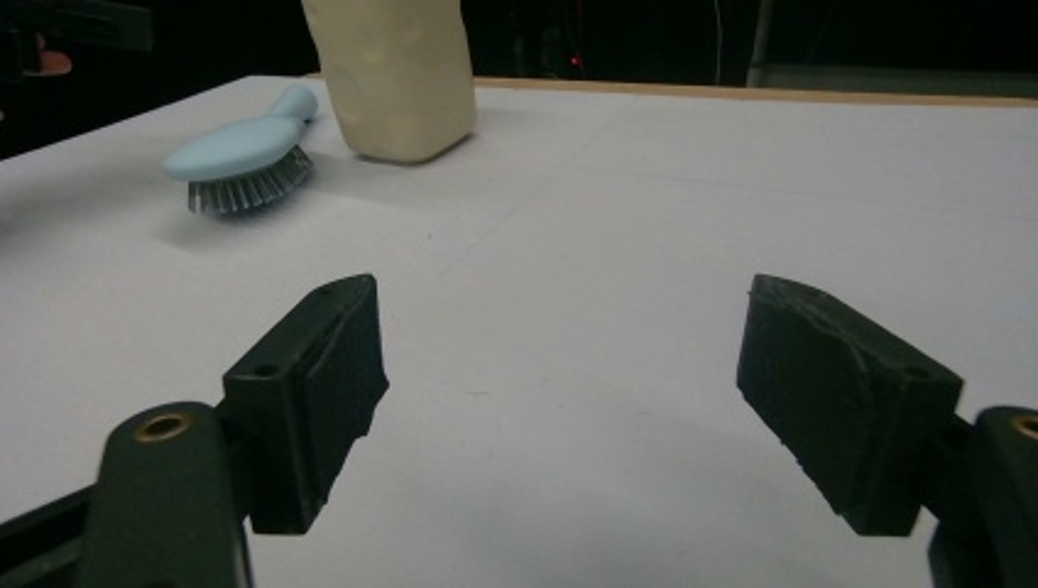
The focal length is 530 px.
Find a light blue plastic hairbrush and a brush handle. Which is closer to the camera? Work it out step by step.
Light blue plastic hairbrush: at (243, 165), depth ≈ 29.9 cm
Brush handle: at (297, 104), depth ≈ 45.3 cm
Compare the depths: 29.9 < 45.3
Answer: light blue plastic hairbrush
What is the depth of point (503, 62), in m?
1.849
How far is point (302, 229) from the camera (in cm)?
30.6
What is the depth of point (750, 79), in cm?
145.4
